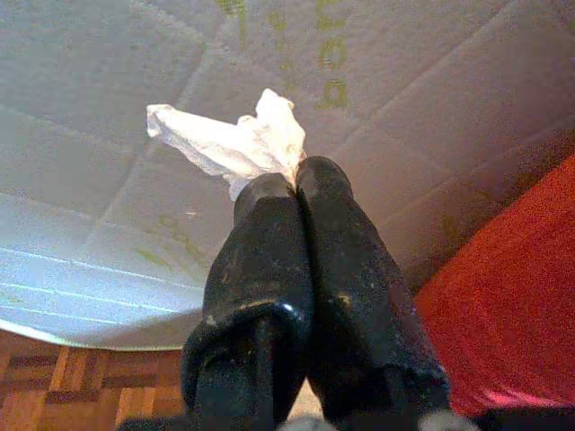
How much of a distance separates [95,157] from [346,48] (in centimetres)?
16.2

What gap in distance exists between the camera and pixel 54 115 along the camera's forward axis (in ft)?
0.635

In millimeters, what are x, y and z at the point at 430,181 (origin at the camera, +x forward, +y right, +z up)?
(267, 107, 23)

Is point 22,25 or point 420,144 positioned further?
point 420,144

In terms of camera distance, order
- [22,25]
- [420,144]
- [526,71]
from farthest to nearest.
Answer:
[420,144]
[526,71]
[22,25]

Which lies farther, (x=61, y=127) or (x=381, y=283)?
(x=61, y=127)

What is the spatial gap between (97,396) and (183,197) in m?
0.694

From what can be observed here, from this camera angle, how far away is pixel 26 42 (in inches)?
6.21

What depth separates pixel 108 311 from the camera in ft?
1.694

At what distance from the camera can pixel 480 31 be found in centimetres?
16.7

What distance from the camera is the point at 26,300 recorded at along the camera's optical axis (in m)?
0.461

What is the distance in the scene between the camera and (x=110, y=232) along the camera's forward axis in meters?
0.310

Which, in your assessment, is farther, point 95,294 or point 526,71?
point 95,294

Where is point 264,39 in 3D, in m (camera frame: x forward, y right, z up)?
(0.163, -0.009, 0.079)

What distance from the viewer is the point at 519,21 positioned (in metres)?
0.165

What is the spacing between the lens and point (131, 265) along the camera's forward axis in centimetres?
37.2

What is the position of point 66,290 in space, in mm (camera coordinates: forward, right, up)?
(434, -262, -92)

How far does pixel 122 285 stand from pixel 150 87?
0.306 metres

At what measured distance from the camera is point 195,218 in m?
0.295

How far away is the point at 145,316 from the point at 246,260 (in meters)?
0.547

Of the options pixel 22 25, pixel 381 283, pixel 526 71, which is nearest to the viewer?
pixel 381 283

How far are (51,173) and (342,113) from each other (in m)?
0.190

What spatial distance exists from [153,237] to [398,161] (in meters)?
0.216
